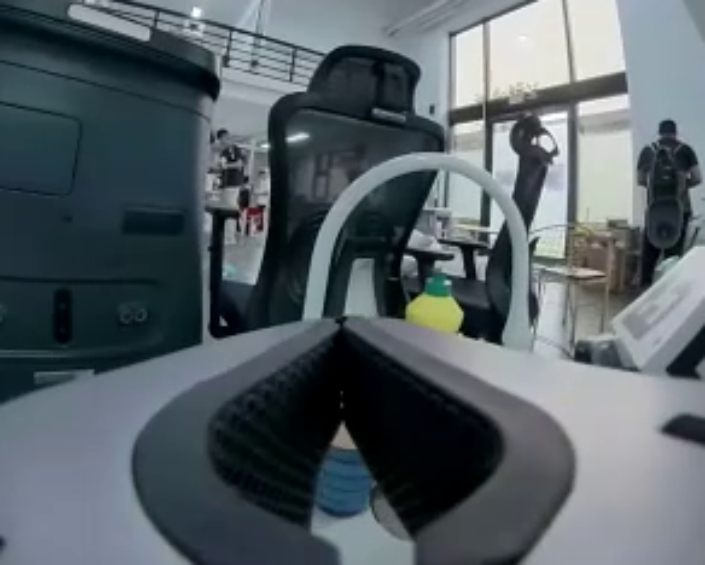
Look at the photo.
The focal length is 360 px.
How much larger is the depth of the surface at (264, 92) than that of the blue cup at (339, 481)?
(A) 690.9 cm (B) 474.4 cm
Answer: (B) 474.4 cm
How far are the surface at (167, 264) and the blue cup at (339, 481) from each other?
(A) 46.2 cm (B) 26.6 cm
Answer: (A) 46.2 cm
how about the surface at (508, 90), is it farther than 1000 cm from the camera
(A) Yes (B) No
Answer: (B) No
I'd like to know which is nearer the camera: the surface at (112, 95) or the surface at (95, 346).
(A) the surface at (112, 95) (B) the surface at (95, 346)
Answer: (A) the surface at (112, 95)
